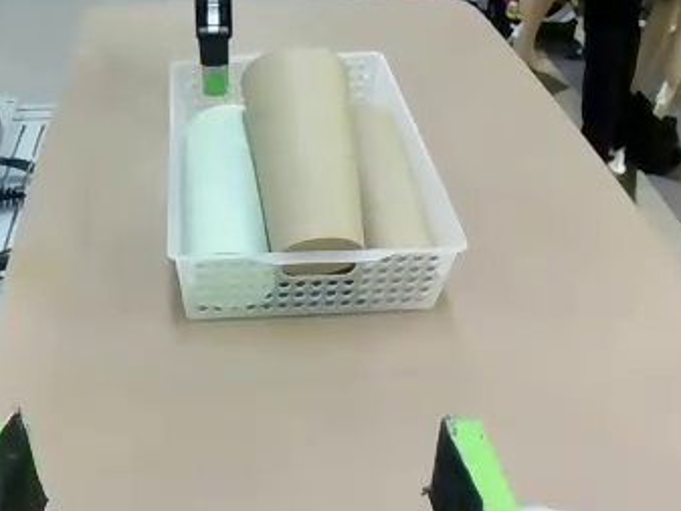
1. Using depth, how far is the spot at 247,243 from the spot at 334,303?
8.6 cm
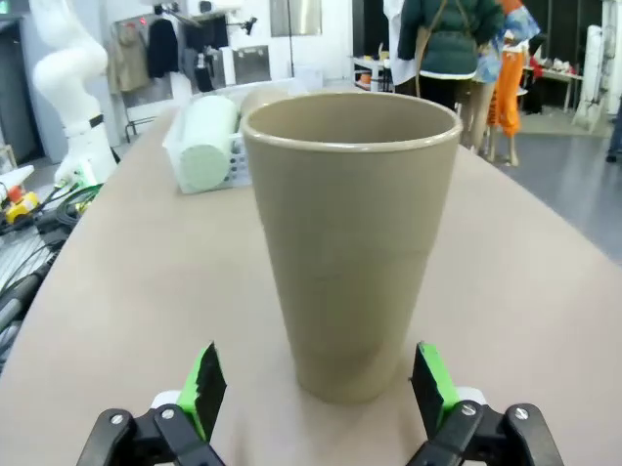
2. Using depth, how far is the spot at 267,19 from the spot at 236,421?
398.4 cm
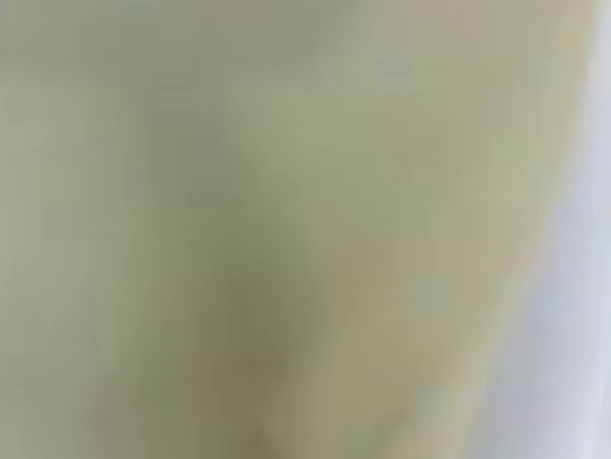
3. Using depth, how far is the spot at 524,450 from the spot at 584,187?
9.0 cm
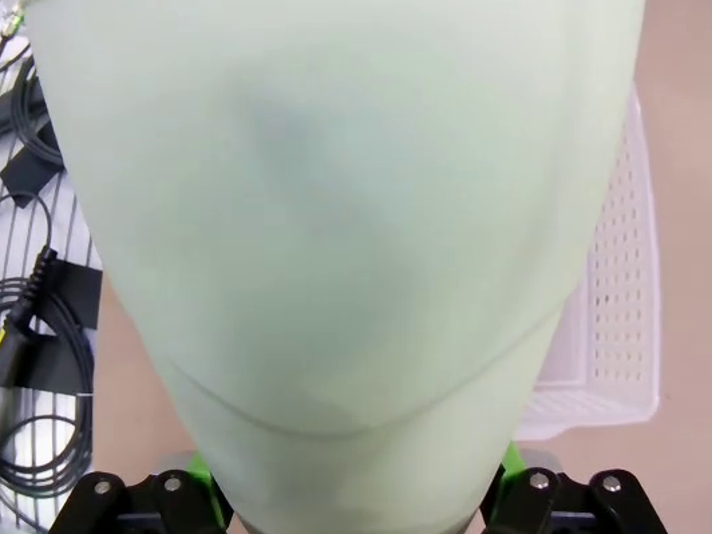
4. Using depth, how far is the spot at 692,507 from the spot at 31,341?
61.6 cm
